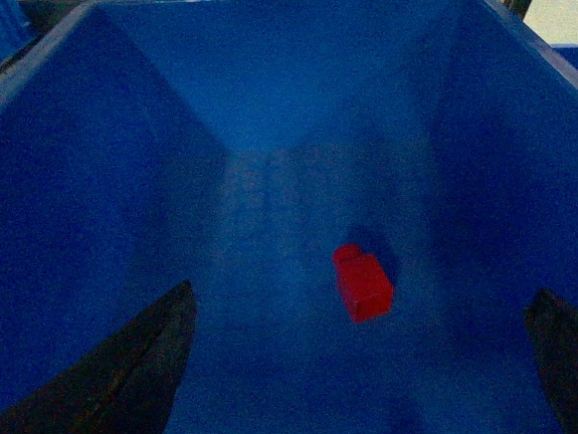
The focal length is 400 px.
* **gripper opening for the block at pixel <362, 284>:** 4 centimeters.
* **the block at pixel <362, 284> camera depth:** 30 centimeters.
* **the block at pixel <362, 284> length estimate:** 6 centimeters.
